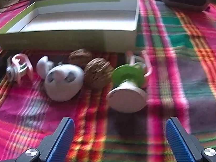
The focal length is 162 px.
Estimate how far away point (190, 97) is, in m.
0.156
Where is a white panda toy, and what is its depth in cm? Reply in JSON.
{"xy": [64, 82], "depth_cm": 15.6}
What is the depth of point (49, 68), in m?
0.178
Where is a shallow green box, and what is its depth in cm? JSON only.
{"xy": [72, 38], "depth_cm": 20.6}
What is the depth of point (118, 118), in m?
0.145
